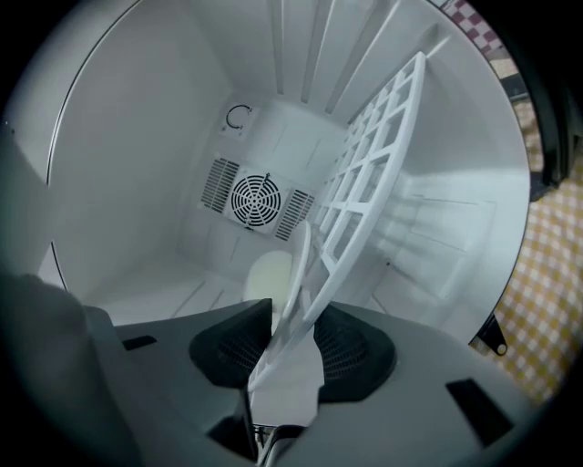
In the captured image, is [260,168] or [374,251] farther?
[374,251]

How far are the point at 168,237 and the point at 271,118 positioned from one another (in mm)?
273

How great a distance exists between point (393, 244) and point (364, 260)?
6.1 cm

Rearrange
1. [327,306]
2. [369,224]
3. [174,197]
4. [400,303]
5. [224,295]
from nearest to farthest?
[369,224]
[327,306]
[400,303]
[174,197]
[224,295]

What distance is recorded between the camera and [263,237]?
0.23m

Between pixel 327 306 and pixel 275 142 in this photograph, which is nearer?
pixel 327 306

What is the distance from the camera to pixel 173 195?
7.14 inches

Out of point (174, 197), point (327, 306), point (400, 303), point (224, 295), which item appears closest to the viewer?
point (327, 306)

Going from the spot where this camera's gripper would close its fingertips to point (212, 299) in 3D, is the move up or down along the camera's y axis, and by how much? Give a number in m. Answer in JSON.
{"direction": "down", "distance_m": 0.057}

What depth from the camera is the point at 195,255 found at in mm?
237

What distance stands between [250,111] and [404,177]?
30.0 centimetres

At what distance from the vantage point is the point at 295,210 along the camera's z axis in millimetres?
223

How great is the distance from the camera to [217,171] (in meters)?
0.20

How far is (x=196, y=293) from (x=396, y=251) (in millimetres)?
346

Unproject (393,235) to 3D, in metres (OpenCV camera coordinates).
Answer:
(0.185, 0.003, 0.219)

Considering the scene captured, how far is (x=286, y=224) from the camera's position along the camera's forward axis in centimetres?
22.8

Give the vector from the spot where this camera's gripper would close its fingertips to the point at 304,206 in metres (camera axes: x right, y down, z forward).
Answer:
(0.027, -0.098, 0.116)

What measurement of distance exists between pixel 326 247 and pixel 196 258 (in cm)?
25.6

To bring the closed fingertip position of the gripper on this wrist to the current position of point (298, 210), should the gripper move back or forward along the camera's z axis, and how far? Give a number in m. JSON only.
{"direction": "forward", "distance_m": 0.116}

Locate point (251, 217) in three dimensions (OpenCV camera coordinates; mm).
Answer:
(-65, -27, 218)

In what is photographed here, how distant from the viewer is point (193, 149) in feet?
0.57

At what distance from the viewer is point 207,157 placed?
19.6cm

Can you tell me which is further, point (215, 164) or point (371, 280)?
point (371, 280)

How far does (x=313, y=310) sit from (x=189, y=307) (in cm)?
19.5

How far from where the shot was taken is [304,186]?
215 millimetres

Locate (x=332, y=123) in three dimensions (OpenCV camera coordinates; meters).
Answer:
(0.066, -0.179, 0.185)

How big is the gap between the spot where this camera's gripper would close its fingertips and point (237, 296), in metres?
0.17
